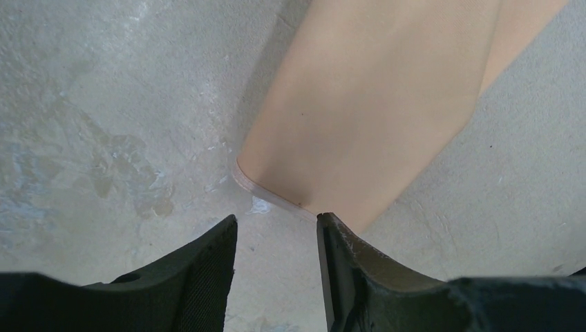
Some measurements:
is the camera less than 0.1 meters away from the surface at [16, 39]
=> No
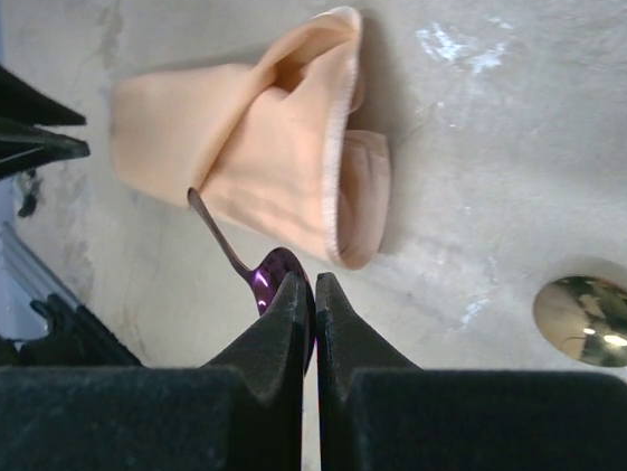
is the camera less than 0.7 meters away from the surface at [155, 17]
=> Yes
